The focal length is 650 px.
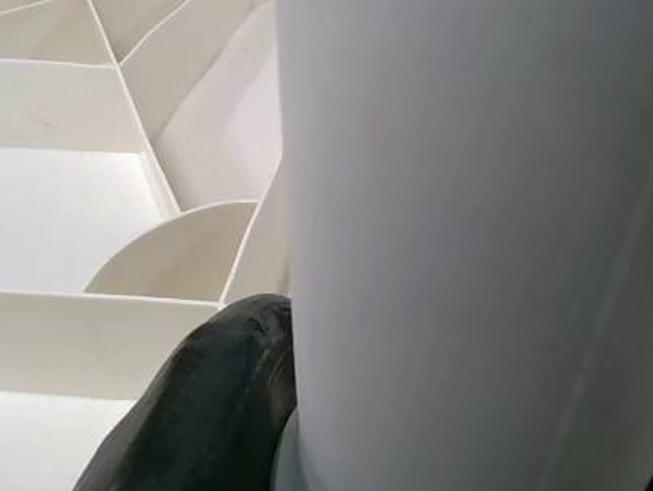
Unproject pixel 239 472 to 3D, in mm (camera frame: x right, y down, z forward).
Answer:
(-8, 22, 62)

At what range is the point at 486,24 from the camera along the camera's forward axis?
0.044m

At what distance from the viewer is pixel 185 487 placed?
0.187 ft

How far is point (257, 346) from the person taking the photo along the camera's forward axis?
70mm

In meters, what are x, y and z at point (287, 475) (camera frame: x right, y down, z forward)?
(-0.004, 0.024, 0.068)

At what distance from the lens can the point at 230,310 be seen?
77mm

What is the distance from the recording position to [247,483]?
0.208 ft

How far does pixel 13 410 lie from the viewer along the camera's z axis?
0.167 m

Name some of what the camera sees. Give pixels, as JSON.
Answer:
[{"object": "leg", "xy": [510, 192]}]

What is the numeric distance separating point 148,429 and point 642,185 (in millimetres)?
48

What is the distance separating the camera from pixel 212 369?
6.7 cm

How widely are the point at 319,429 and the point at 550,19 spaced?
40 millimetres

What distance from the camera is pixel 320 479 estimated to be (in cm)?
6.3
